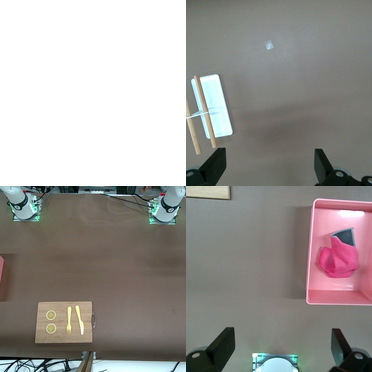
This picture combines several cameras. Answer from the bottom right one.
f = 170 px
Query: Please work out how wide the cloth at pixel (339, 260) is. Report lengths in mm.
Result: The cloth at pixel (339, 260): about 139 mm.
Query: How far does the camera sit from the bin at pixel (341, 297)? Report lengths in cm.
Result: 58.6 cm from the camera.
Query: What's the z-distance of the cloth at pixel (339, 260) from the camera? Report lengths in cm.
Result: The cloth at pixel (339, 260) sits about 54.8 cm away.
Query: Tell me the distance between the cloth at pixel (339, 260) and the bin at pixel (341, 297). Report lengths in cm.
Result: Around 13.7 cm.
